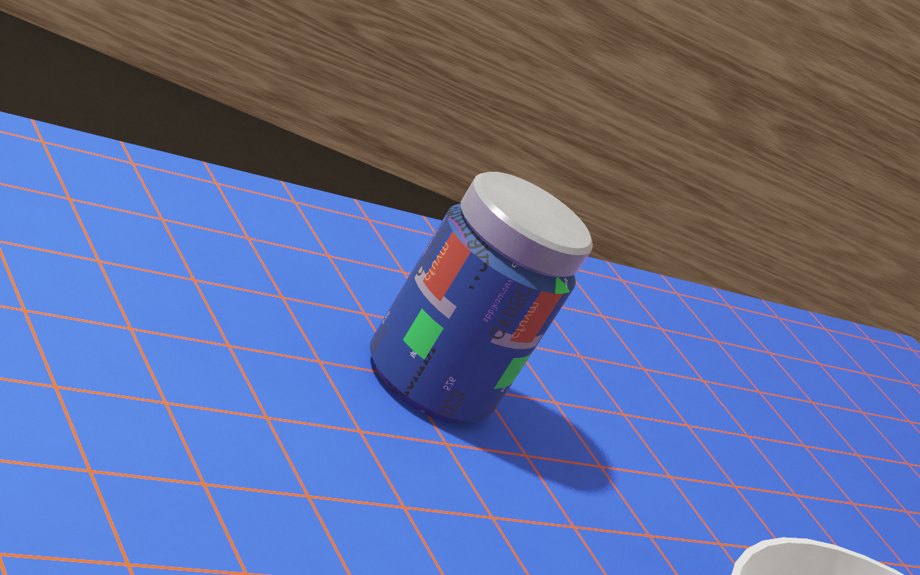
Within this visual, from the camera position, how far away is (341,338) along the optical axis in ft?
2.489

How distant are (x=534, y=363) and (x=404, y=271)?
0.252 feet

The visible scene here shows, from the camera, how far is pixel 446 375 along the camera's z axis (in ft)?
2.379

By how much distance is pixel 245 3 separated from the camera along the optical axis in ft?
10.833

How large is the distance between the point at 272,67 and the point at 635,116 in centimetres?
74.1

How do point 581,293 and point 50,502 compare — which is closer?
point 50,502

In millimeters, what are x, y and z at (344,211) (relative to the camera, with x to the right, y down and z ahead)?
(-57, -38, 871)

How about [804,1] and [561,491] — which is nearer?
[561,491]

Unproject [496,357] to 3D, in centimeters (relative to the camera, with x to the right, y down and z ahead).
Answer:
(1.5, 2.9, 72.4)

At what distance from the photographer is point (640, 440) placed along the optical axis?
0.826 meters

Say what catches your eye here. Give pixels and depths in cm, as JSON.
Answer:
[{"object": "jar", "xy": [480, 298], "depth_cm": 71.0}]

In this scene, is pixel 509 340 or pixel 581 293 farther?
pixel 581 293

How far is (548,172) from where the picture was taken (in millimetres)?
3600

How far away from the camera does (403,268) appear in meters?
0.851

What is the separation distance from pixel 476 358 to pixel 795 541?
147 mm

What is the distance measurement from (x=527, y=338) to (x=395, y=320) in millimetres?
56

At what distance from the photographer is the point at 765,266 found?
3.810 meters

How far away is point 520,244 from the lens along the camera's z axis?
702 millimetres
